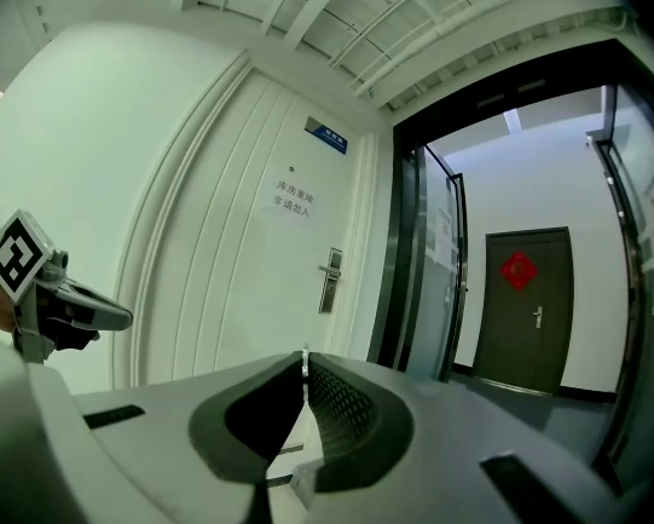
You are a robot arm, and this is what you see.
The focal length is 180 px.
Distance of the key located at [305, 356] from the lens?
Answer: Approximately 9.9 cm.
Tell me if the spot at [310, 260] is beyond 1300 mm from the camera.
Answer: No.
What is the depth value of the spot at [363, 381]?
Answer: About 7.4 cm from the camera.
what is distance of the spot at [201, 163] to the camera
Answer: Roughly 56.7 cm.
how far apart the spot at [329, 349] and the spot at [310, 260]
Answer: Best guess: 45.1 cm.
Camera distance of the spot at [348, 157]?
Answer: 102.2 cm.
